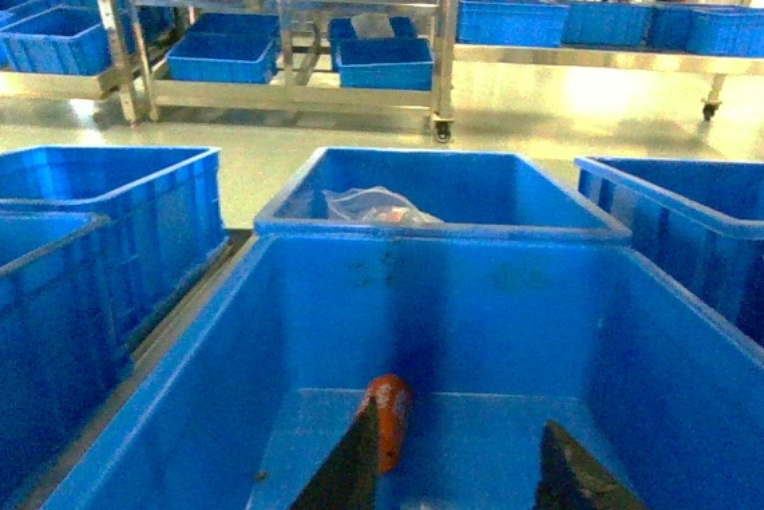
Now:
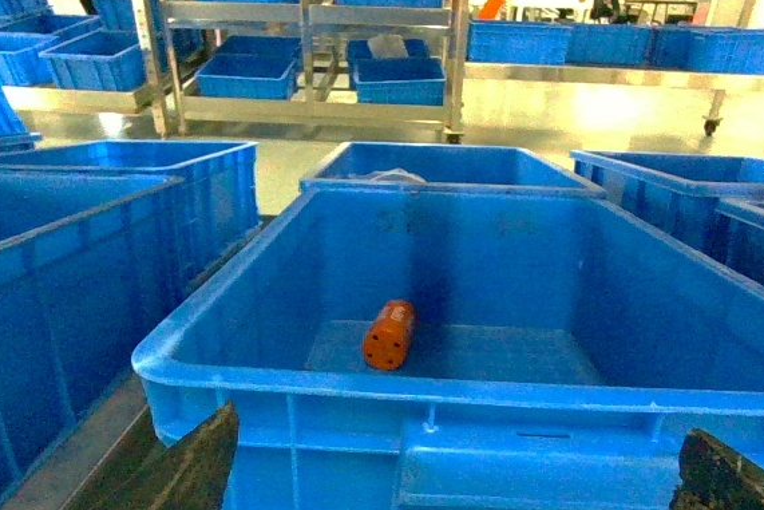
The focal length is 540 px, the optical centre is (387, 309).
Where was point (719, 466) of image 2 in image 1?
on the gripper
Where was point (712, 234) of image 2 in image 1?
[757, 287]
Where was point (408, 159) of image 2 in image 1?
[391, 169]
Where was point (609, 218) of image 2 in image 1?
[636, 275]
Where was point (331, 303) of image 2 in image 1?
[296, 369]
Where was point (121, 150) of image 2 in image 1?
[63, 157]
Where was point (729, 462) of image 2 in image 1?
on the gripper
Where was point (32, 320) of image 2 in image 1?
out of view
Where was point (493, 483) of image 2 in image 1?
out of view
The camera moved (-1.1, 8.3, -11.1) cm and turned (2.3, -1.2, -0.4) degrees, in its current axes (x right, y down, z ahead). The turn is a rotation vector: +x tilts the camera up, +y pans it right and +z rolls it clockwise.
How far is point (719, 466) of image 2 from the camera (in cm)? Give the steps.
In image 1: it moves with the camera, so can't triangulate
Depth by eye ≈ 8.9 cm
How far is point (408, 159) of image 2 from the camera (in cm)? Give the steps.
In image 1: (391, 169)
Lens distortion: small
Without the rotation = (391, 169) rotated by (-2.3, 1.2, 0.4) degrees = (403, 192)
Disparity in y = 192 − 159 = 33 px
Pixels from centre = 192 − 309 = -117 px
Depth = (focal length × move down − pixels from centre × move ahead) / disparity = (540 × 8.3 − (-117) × (-11.1)) / 33 = (4482 − 1298.7) / 33 = 3183.3 / 33 = 96.5 cm
